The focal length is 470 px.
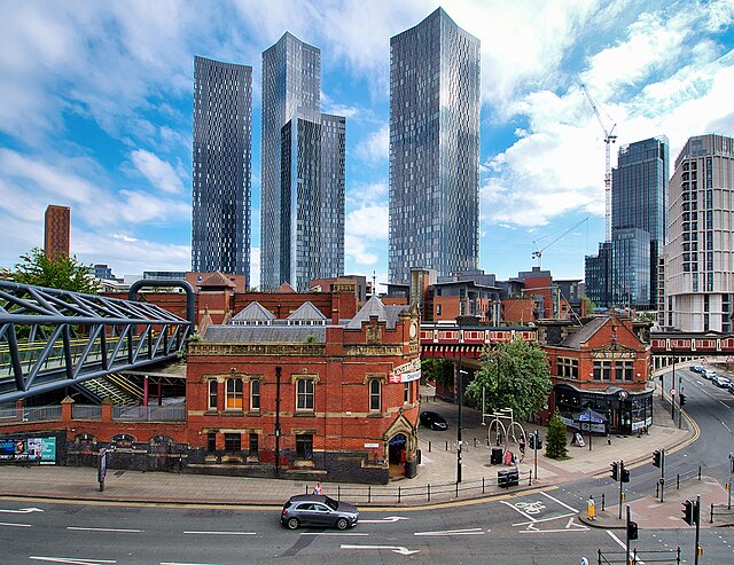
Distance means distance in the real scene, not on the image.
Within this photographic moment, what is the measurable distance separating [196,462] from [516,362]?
85.6 ft

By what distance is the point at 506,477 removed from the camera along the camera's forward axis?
2884 centimetres

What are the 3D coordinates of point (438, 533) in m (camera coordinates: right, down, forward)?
(3.45, 12.09, 22.42)

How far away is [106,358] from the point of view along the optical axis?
72.2 ft

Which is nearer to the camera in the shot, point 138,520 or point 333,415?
point 138,520

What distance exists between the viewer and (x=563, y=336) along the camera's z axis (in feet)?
155

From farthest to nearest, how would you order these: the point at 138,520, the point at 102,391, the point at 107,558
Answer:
the point at 102,391, the point at 138,520, the point at 107,558

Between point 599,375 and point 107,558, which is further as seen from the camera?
point 599,375

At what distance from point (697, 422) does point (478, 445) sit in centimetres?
2605

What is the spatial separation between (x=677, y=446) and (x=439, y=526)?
27161 mm

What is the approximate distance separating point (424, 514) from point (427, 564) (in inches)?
219

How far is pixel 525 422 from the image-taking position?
47.0 metres

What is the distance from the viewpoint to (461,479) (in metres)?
30.0

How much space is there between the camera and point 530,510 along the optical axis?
2544 cm

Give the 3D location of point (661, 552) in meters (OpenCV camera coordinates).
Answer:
(12.71, 11.69, 20.12)

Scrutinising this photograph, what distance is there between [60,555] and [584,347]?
41.1m

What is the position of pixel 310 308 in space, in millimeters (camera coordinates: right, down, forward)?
(-5465, 2539, 44844)

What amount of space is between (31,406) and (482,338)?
130 ft

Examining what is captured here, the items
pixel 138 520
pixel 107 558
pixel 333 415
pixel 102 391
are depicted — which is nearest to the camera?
pixel 107 558

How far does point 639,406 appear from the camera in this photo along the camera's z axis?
4272 cm

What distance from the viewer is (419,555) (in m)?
20.2

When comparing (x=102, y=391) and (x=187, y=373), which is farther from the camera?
(x=102, y=391)

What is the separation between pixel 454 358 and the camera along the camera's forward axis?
159 feet
